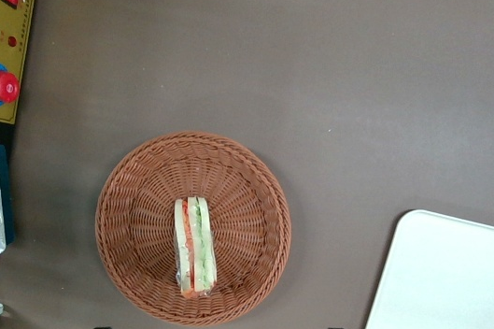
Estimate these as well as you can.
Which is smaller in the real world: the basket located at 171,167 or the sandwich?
sandwich
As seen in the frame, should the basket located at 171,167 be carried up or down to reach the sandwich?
down
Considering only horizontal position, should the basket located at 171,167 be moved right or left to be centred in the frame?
right
